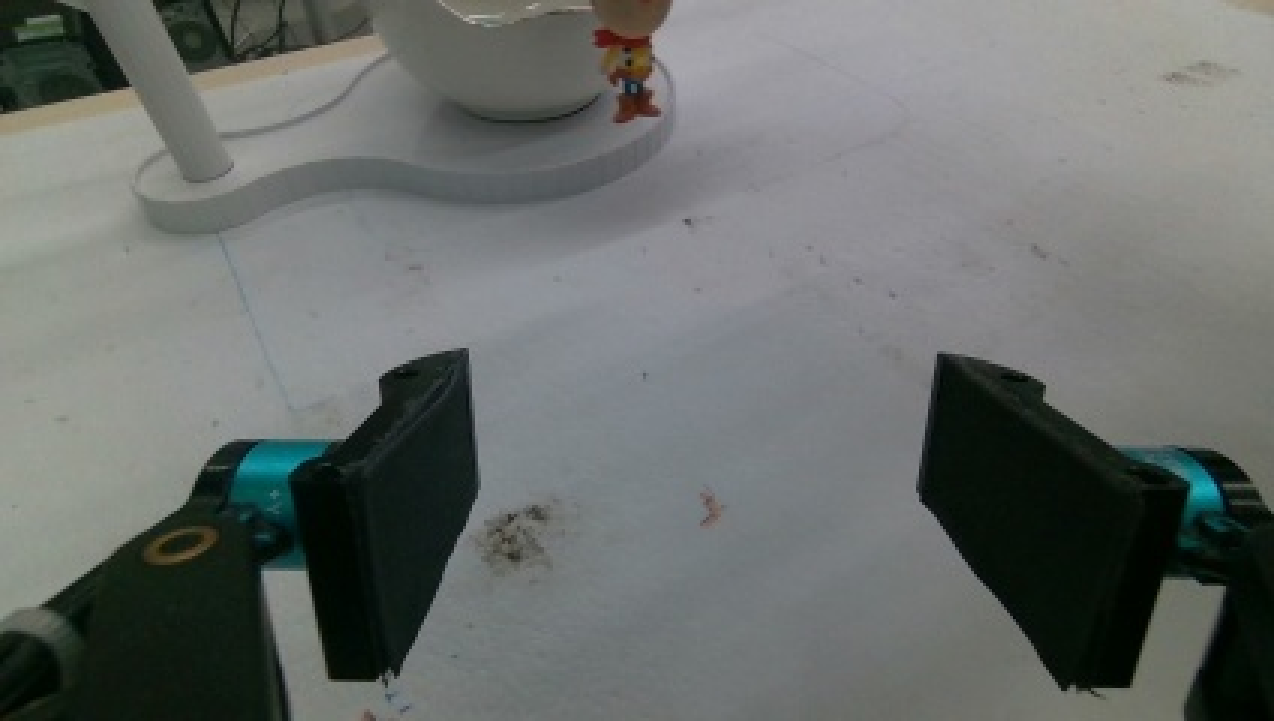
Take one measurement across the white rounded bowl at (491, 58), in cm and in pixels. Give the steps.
True size ≈ 9.1 cm
Edges: (398, 60), (599, 60)
Size in the image = 599 - 398 = 201 px
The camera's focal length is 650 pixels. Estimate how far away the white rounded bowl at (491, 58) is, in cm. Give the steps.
Depth = focal length · true size / size in the image = 650 · 9.1 / 201 = 29.4 cm
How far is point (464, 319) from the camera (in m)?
0.245
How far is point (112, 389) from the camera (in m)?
0.218
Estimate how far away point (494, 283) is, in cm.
25.9
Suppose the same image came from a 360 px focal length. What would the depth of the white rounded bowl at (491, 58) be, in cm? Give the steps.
Depth = focal length · true size / size in the image = 360 · 9.1 / 201 = 16.3 cm
